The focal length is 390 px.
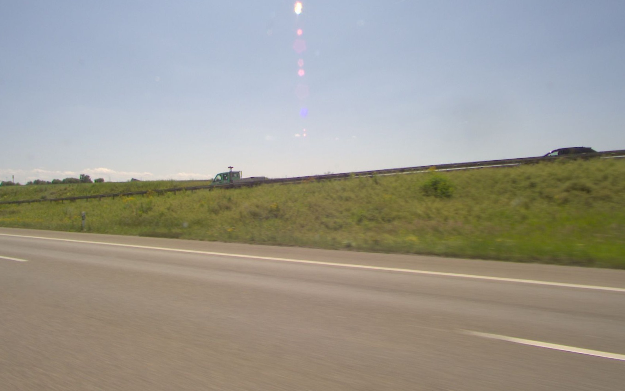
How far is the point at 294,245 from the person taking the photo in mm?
14080

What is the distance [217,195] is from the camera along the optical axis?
97.1 feet

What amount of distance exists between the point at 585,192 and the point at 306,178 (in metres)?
16.9

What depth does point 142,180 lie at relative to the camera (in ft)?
190

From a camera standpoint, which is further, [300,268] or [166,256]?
[166,256]

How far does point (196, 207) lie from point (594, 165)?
2426cm

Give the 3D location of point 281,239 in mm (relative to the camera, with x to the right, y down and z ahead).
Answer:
(-1239, 1705, 15300)

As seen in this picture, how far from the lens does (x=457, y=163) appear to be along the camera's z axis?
24641mm

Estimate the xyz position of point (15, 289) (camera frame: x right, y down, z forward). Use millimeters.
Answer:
(-5220, 1583, 6668)

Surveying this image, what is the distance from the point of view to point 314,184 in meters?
26.8

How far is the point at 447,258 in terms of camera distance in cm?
1095

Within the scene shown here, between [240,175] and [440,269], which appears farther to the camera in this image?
[240,175]

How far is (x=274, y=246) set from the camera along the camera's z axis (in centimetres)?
1403

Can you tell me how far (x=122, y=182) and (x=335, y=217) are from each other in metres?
50.0

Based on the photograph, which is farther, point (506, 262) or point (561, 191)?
point (561, 191)

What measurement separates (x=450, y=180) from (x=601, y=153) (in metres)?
8.28

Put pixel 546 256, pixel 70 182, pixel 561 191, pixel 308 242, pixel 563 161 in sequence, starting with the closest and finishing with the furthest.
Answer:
pixel 546 256 → pixel 308 242 → pixel 561 191 → pixel 563 161 → pixel 70 182

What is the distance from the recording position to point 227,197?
2723cm

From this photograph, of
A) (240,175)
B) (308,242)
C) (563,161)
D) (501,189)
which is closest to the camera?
(308,242)

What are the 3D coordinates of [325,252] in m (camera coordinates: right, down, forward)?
(0.39, 1.73, 12.19)

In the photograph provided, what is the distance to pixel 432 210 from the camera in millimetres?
19130

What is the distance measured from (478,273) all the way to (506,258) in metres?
2.72

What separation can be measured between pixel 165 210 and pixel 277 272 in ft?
72.0
